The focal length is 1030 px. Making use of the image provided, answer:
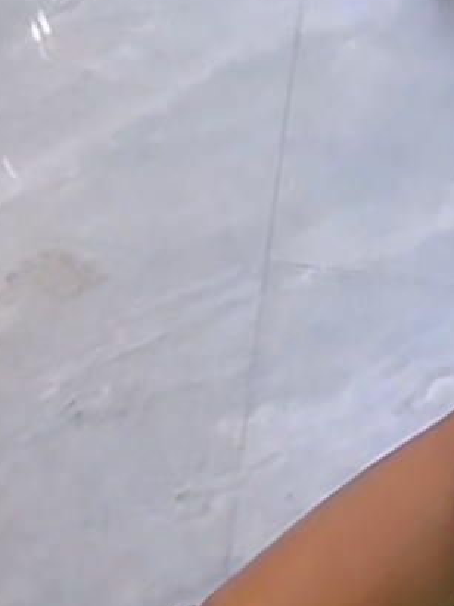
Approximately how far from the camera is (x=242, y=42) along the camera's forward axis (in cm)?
161.3

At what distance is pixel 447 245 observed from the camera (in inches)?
58.91

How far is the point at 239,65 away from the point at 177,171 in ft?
0.683

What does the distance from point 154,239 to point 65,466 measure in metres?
0.342

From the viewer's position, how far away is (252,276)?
1.456 meters

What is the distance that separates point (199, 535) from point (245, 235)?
42.8 centimetres

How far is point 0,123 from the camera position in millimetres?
1558

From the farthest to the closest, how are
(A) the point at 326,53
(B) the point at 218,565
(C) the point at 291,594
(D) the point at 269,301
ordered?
(A) the point at 326,53 → (D) the point at 269,301 → (B) the point at 218,565 → (C) the point at 291,594

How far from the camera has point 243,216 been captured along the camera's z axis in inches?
59.05

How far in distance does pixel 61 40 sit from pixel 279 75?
0.351m

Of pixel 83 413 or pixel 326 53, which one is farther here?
pixel 326 53

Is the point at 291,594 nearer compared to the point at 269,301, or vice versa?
the point at 291,594

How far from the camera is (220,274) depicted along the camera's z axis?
1463mm

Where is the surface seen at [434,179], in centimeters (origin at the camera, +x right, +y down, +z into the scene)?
(30.8, -18.4, 153.0)

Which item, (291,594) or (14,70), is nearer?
(291,594)

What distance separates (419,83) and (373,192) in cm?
19.9

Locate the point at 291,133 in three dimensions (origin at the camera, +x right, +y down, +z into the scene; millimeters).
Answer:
(97, -257, 1554)

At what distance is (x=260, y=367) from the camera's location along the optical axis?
56.14 inches

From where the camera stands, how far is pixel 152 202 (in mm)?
1518

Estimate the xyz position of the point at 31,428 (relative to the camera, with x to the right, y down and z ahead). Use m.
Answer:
(-0.262, 0.166, 1.405)

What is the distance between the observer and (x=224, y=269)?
146.4 cm

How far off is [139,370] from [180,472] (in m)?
0.147

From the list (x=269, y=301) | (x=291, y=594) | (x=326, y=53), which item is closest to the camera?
(x=291, y=594)
